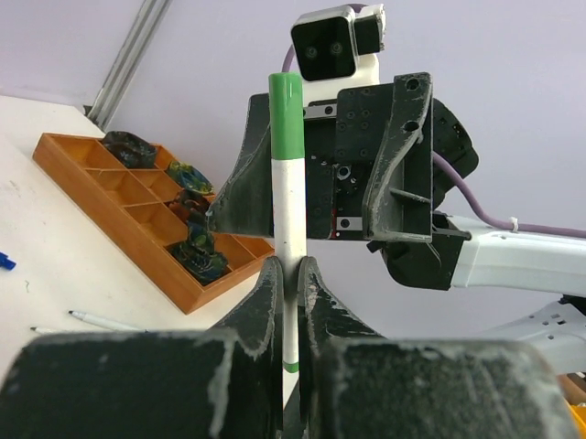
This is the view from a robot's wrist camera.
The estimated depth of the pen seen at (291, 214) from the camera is 13.5 cm.
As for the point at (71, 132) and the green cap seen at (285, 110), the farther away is the point at (71, 132).
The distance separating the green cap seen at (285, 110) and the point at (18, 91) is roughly 75.1 cm.
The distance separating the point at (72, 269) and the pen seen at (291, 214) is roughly 40.2 cm.
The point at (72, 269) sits 42.7 cm from the camera.
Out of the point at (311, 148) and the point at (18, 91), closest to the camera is the point at (311, 148).
